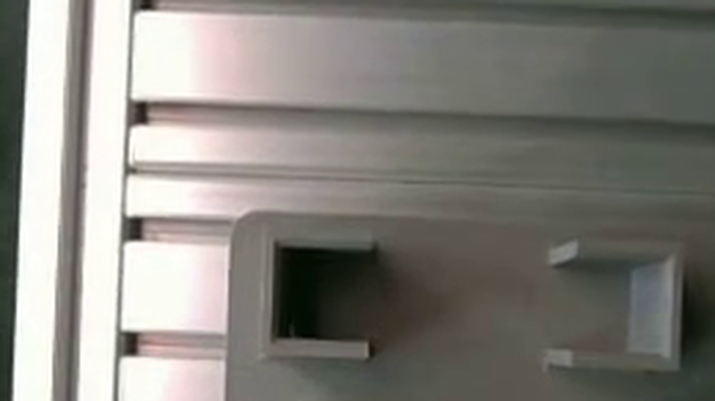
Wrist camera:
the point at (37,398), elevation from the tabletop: 0 mm
